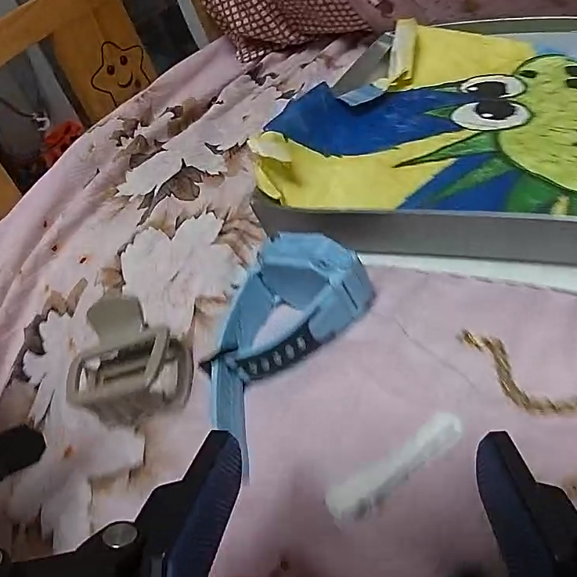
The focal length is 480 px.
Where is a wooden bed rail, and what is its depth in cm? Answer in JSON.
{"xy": [81, 14], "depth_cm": 43.8}
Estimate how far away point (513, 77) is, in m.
0.33
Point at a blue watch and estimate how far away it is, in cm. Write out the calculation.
Pixel: (303, 272)
Edge pixels: (211, 422), (338, 244)
Apparent size = √((338 − 211)² + (422 − 244)²) = 219 px
Real size ≈ 9.0 cm
Distance = focal length × real size / apparent size = 480 × 9.0 / 219 = 19.7 cm
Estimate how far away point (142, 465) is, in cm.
19.0
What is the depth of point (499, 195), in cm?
24.4
